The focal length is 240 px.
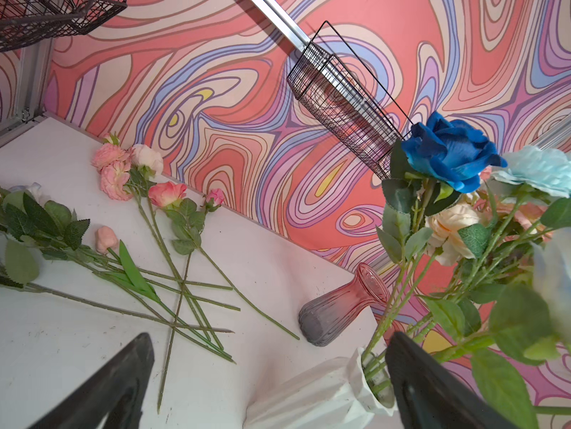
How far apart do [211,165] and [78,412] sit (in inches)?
26.52

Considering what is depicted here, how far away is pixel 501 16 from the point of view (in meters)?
0.60

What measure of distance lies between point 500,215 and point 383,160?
507 millimetres

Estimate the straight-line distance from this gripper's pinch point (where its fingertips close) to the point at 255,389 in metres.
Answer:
0.43

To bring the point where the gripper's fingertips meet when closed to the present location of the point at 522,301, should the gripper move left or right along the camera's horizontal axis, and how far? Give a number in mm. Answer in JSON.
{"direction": "right", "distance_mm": 156}

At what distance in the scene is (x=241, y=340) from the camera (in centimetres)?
48.7

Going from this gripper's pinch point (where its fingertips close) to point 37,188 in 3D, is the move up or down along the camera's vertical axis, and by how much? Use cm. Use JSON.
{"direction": "up", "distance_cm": 8.6}

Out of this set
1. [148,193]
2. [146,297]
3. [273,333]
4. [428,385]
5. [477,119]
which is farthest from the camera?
[477,119]

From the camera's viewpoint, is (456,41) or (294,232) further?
(294,232)

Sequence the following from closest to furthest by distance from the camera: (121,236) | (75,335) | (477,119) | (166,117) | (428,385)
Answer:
(428,385) < (75,335) < (121,236) < (166,117) < (477,119)

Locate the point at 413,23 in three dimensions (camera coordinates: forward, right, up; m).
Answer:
(0.579, 0.298, 0.421)

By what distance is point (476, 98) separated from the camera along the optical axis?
0.71 m

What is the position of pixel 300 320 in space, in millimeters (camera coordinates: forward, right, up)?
(624, 37, -254)

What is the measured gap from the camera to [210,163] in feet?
2.24

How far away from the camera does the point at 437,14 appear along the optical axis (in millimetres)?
578

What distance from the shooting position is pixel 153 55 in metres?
0.51

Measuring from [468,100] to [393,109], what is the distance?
0.714 ft

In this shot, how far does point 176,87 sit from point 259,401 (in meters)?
0.64

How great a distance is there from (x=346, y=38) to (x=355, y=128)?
0.661ft

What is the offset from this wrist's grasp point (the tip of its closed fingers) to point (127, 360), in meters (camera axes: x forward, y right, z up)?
(-0.016, -0.047, 0.003)

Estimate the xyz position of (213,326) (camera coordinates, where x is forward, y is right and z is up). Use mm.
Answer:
(461, -142, -204)

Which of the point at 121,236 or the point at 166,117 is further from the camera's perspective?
the point at 166,117

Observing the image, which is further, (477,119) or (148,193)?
(477,119)

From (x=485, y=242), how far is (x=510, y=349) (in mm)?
128

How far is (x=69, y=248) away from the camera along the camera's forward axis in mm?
343

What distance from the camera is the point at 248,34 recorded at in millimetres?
525

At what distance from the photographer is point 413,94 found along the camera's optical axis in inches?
26.77
